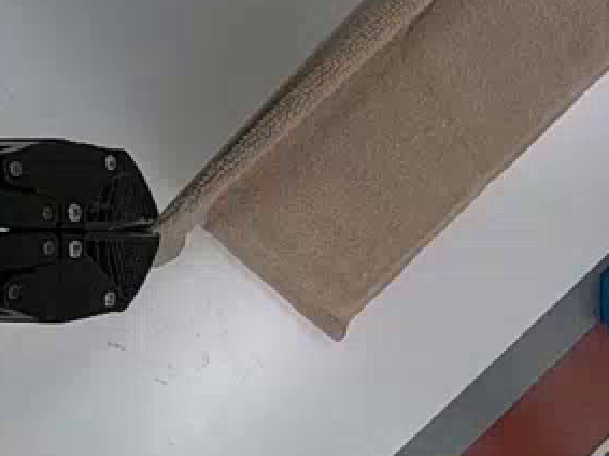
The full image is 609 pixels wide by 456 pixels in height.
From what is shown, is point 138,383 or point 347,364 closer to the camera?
point 138,383

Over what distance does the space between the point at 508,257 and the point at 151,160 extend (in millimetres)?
349

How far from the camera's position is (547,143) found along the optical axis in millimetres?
429

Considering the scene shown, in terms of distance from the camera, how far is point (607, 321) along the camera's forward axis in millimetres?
1910

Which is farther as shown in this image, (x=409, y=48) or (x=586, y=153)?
(x=586, y=153)

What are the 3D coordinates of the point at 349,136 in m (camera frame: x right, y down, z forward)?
(0.034, -0.068, 0.347)

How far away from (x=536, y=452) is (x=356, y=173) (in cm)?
239.4

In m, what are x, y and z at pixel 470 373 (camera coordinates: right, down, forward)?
(0.180, 0.158, 0.504)

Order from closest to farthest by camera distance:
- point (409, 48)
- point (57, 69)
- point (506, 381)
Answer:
point (57, 69) < point (409, 48) < point (506, 381)

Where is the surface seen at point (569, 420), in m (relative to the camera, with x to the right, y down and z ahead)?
(1.263, 0.920, 2.189)

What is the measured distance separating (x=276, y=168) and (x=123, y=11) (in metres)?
0.137

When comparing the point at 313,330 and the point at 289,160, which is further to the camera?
the point at 313,330

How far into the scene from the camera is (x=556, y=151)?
0.437m

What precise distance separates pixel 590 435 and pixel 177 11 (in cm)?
282.4

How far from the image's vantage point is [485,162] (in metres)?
0.389

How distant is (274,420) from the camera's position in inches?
16.86

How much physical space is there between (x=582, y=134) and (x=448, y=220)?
16.8cm

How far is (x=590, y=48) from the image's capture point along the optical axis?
37.5 cm

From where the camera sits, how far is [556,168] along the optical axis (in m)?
0.445

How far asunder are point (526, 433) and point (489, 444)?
0.213 meters

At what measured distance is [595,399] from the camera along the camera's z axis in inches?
87.03

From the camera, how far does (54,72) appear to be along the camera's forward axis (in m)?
0.277

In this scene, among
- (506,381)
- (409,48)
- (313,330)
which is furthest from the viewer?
(506,381)
